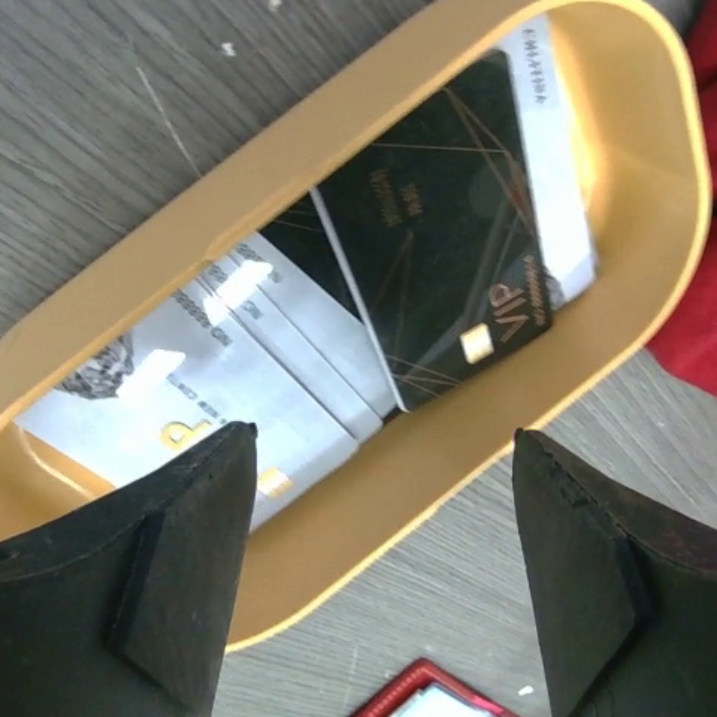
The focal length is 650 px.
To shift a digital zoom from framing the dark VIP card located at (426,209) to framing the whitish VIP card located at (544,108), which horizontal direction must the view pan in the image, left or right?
right
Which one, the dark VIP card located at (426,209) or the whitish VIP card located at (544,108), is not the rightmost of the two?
the dark VIP card
